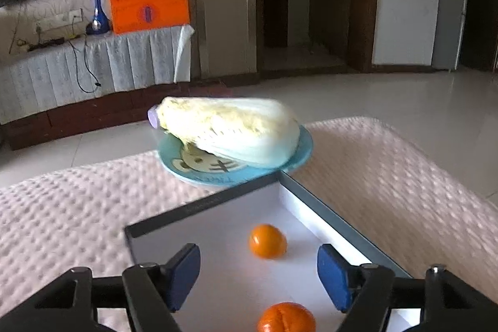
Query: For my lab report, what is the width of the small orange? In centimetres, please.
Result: 3.6 cm
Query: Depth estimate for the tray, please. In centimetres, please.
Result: 26.4 cm
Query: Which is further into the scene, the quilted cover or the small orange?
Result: The quilted cover
